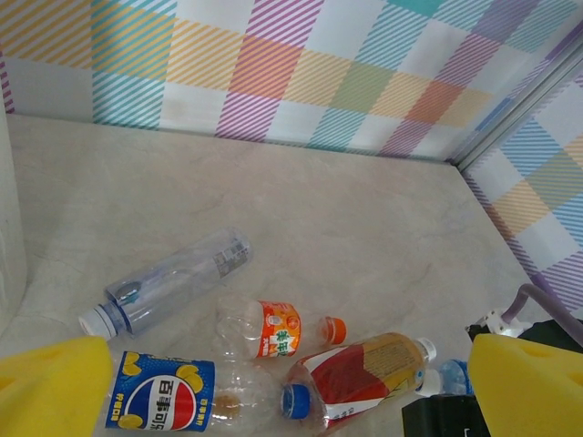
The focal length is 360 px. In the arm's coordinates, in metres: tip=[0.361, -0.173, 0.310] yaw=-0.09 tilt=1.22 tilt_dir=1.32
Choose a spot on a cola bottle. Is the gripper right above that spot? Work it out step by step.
Cola bottle: at (168, 401)
Spot straight below the gripper: below the image
Gap right in the image ≈ -0.004 m
Gap up in the image ≈ 0.045 m
Image right, in the arm's axes = (cos(yaw), sin(yaw)) = (cos(-0.09), sin(-0.09)) = (0.996, -0.090)
Image up, in the arm's axes = (-sin(yaw), cos(yaw)) = (0.090, 0.996)
Move = gap right · image right + gap up · image up = -0.004 · (0.996, -0.090) + 0.045 · (0.090, 0.996) = (0.000, 0.045) m
New position = tip + move = (0.361, -0.173) + (0.000, 0.045) = (0.361, -0.128) m
Distance to move = √(0.000² + 0.045²) = 0.045 m
Lined up (within 0.02 m)? 0.045 ≥ 0.02, so no
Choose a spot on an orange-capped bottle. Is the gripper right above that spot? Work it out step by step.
Orange-capped bottle: at (278, 328)
Spot straight below the gripper: below the image
Gap right in the image ≈ 0.086 m
Gap up in the image ≈ 0.120 m
Image right, in the arm's axes = (cos(yaw), sin(yaw)) = (cos(-0.09), sin(-0.09)) = (0.996, -0.090)
Image up, in the arm's axes = (-sin(yaw), cos(yaw)) = (0.090, 0.996)
Move = gap right · image right + gap up · image up = 0.086 · (0.996, -0.090) + 0.120 · (0.090, 0.996) = (0.096, 0.112) m
New position = tip + move = (0.361, -0.173) + (0.096, 0.112) = (0.457, -0.061) m
Distance to move = √(0.096² + 0.112²) = 0.148 m
Lined up (within 0.02 m)? 0.148 ≥ 0.02, so no
